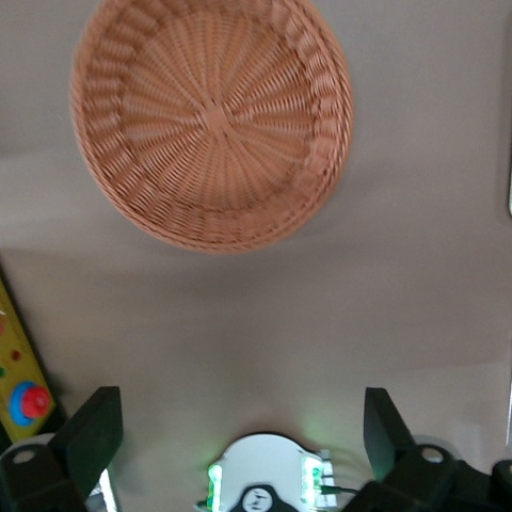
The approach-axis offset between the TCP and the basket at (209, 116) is 336 millimeters.
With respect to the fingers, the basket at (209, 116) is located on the left.
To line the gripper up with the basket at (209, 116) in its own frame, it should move 62 millimeters left and 163 millimeters up.
